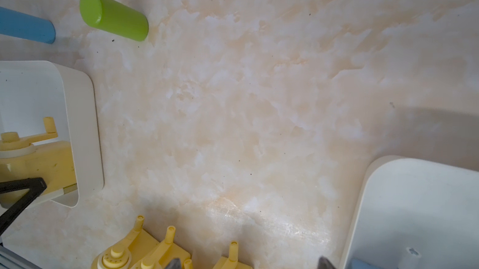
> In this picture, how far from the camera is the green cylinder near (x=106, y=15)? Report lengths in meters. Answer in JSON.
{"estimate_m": 0.20}
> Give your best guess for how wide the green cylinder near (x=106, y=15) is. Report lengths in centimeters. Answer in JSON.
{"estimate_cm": 3}
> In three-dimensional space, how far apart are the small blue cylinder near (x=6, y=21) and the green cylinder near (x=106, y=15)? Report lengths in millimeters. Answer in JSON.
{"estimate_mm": 169}
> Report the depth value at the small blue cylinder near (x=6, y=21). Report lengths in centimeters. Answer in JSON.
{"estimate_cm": 25}
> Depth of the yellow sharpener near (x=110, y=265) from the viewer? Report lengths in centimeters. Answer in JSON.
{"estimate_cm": 24}
